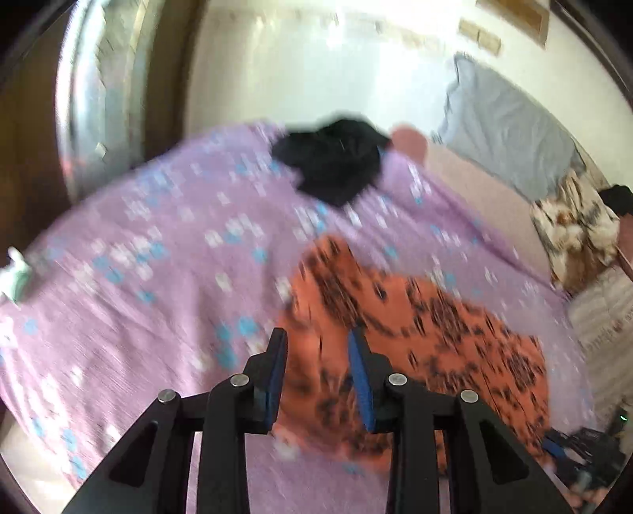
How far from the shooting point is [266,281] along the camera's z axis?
28.4cm

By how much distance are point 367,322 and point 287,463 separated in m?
0.165

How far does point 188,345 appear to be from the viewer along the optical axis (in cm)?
19.3

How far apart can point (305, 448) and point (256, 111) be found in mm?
1019

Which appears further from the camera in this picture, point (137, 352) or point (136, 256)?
point (136, 256)

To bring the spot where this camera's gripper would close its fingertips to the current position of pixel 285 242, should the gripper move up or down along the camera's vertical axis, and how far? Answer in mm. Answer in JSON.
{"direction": "up", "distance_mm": 76}

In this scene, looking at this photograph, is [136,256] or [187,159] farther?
[187,159]

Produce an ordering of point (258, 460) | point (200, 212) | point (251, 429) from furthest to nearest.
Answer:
point (200, 212) > point (258, 460) > point (251, 429)

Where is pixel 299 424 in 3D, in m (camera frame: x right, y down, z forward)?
(-0.012, 0.118, 0.159)

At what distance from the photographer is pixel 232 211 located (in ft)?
1.227

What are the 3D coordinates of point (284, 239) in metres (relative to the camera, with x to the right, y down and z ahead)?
(-0.047, -0.046, 0.354)

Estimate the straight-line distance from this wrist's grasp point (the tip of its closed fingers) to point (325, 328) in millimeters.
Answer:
95

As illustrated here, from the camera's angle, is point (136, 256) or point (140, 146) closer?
point (136, 256)

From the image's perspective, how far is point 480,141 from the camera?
1.759ft

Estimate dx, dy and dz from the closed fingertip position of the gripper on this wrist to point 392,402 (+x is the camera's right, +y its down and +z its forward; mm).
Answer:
(26, 9, -61)

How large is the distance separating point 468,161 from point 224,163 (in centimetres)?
67.9

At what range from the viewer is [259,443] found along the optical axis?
0.148 meters

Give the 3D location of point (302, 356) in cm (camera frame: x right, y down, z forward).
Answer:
(-1.2, 7.5, 20.1)

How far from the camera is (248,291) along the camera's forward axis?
0.872 feet

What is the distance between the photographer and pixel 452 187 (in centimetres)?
52.3

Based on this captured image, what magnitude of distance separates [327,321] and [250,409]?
16.4 cm

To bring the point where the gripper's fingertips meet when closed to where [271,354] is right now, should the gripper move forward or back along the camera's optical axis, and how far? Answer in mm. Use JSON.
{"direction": "back", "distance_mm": 37}

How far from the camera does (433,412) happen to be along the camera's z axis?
0.063 m

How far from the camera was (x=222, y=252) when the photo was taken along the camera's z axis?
0.990 feet

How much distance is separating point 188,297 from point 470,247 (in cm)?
60.5

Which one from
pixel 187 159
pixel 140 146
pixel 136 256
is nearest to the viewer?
pixel 136 256

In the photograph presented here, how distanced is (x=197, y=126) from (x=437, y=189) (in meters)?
1.025
